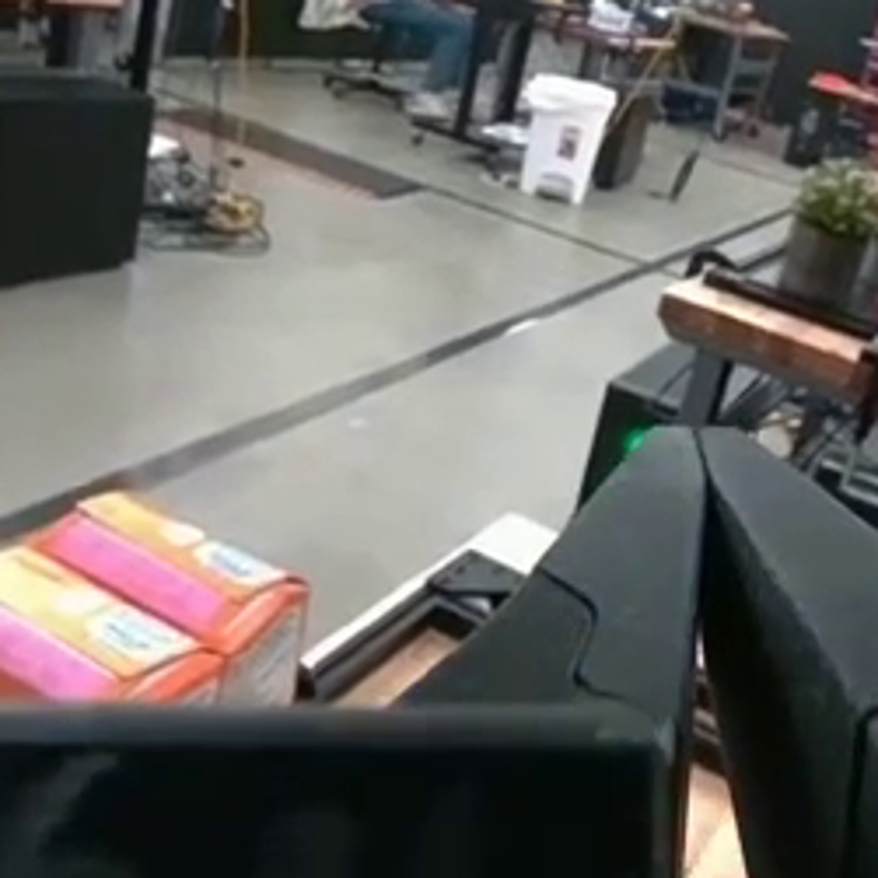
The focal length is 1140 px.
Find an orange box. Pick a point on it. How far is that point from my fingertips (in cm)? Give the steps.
Where the fingertips would meet: at (706, 485), depth ~ 11.0 cm
Orange box: at (211, 589), depth ~ 31.8 cm
Forward = object depth - fingertip depth = 31.8 - 11.0 = 20.8 cm
Right of the fingertips ~ -12.0 cm
Down from the fingertips ~ 6.6 cm
Distance = sqrt(forward**2 + right**2 + down**2) = sqrt(20.8**2 + (-12.0)**2 + 6.6**2) = 24.9 cm
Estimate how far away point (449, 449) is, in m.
2.976
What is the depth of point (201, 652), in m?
0.295
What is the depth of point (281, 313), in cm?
365.2
